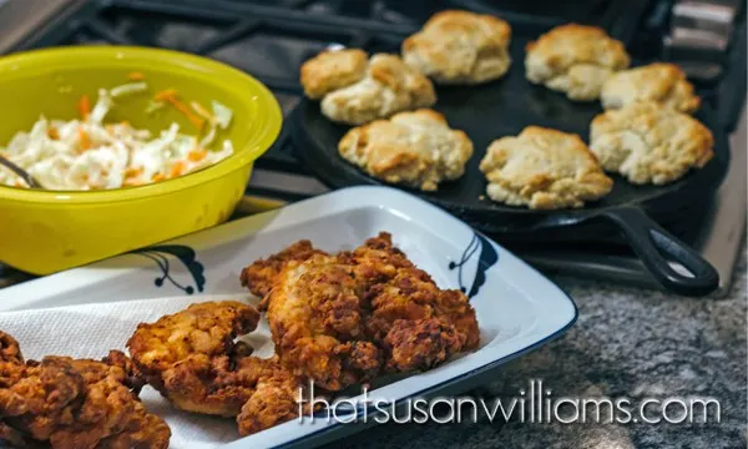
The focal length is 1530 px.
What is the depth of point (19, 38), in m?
1.135
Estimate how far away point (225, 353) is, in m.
0.774
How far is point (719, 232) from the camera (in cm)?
96.1
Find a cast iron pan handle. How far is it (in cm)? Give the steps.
Position in the image: (661, 246)
Endpoints: (612, 208), (711, 292)
Size in the image = √((711 − 612)² + (292 − 208)²) = 130 px
True size ≈ 7.2 cm
Distance from the camera = focal length × true size / size in the image = 1530 × 7.2 / 130 = 84.7 cm
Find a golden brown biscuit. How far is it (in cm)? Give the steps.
Position in the image: (544, 170)
Endpoints: (480, 164), (612, 181)
Size in the image = √((612 − 480)² + (181 − 164)²) = 133 px
True size ≈ 8.2 cm
Distance from the camera = focal length × true size / size in the image = 1530 × 8.2 / 133 = 94.3 cm
